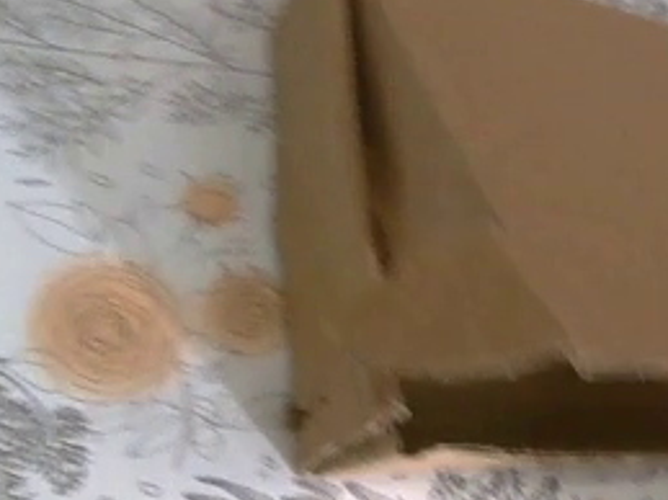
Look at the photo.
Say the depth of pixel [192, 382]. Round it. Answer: Maybe 0.30m.
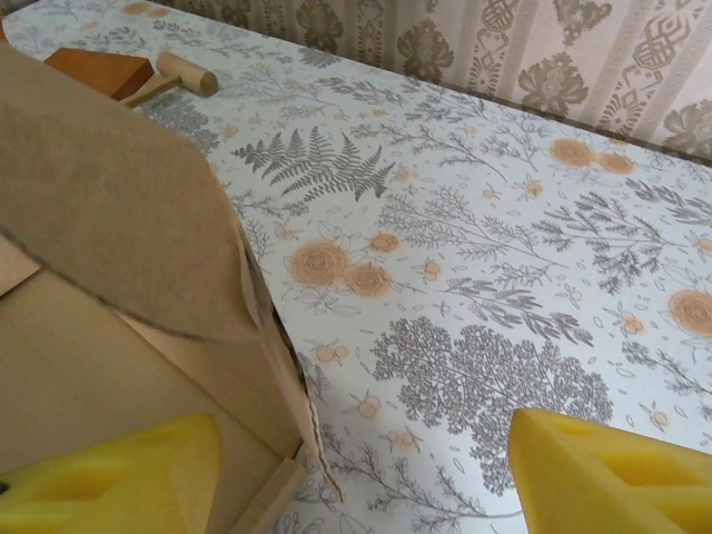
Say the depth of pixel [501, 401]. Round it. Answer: Maybe 0.28m.
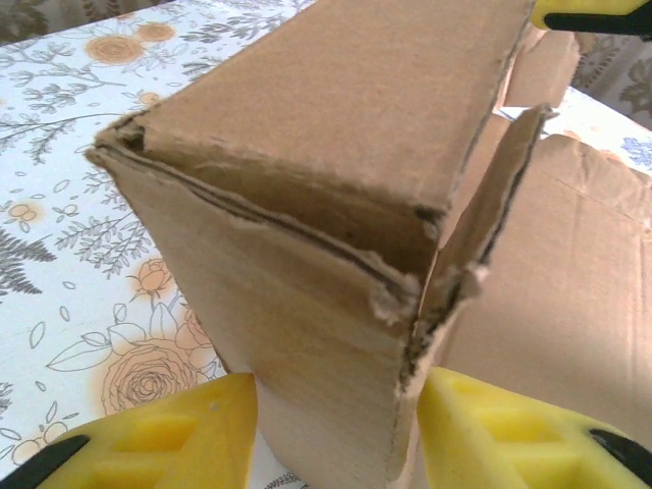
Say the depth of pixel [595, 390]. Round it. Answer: Maybe 0.20m.
